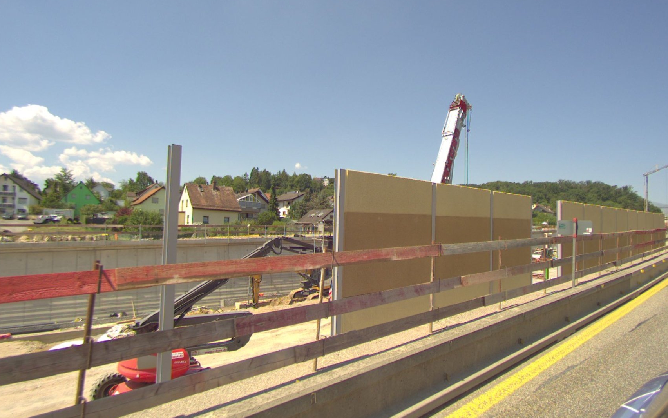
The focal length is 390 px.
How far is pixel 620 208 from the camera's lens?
35.8 metres

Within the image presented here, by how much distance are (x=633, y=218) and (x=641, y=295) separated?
39.7m

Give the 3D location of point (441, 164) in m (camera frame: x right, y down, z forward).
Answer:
(7.11, -2.81, 26.00)

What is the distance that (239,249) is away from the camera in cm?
3314

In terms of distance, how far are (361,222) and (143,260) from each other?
21537mm

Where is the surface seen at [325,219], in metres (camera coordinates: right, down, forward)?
(-0.30, 0.36, 13.42)

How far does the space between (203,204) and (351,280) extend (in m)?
59.1

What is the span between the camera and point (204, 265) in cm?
3073

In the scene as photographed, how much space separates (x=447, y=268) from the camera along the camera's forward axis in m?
15.5

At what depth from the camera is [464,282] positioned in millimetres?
16328

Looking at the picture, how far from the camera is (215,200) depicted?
225ft

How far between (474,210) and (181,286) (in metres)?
22.0

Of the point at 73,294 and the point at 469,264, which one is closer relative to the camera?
the point at 469,264

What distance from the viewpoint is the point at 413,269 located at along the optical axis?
13942 mm

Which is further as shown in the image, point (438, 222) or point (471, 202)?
point (471, 202)

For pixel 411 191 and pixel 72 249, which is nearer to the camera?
pixel 411 191

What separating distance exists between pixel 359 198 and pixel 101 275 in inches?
855

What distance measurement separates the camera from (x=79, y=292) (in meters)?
24.5

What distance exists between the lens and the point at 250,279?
95.7 feet

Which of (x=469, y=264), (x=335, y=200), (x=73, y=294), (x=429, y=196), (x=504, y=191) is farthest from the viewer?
(x=73, y=294)

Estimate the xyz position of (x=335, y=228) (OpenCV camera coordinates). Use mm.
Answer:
(57, 555, 11707)

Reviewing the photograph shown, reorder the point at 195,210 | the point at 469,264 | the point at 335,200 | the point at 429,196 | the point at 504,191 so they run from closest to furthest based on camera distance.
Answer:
the point at 335,200
the point at 429,196
the point at 469,264
the point at 504,191
the point at 195,210

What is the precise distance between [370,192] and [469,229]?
6.47 m
